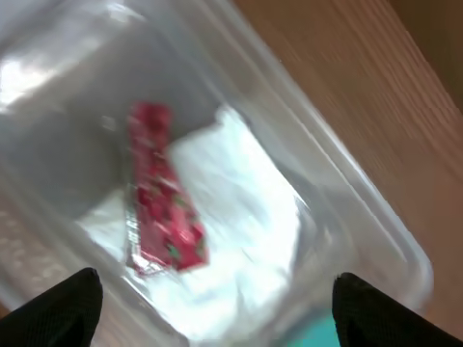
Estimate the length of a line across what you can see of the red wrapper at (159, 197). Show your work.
Physical size ≈ 12.9 cm
Edge pixels: (148, 102), (168, 268)
Apparent size = √((168 − 148)² + (268 − 102)²) = 167 px
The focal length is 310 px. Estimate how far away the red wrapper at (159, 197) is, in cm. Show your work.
Distance from the camera = focal length × physical size ÷ apparent size = 310 × 12.9 ÷ 167 = 23.9 cm
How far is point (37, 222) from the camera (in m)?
0.252
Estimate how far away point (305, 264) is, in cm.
28.7
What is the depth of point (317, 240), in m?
0.287
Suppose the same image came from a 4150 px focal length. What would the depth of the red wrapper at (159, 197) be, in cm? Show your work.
Distance from the camera = focal length × physical size ÷ apparent size = 4150 × 12.9 ÷ 167 = 320.6 cm
